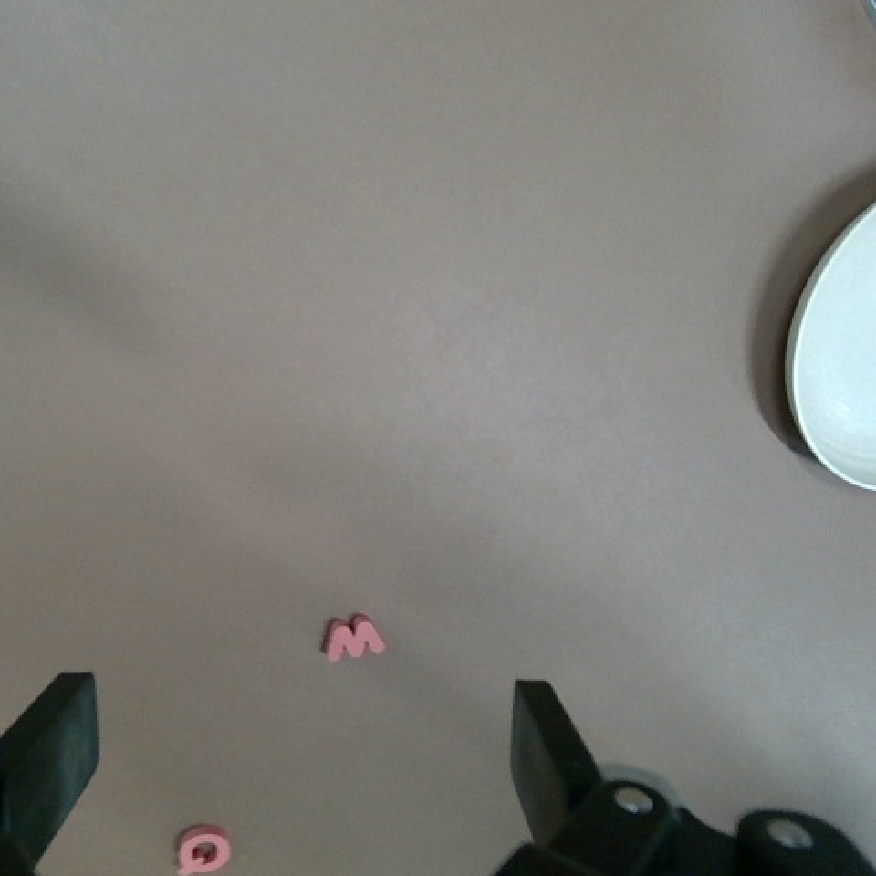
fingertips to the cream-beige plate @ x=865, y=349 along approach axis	283mm
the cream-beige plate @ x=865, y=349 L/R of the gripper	Right
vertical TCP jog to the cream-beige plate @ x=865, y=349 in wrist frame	98mm up
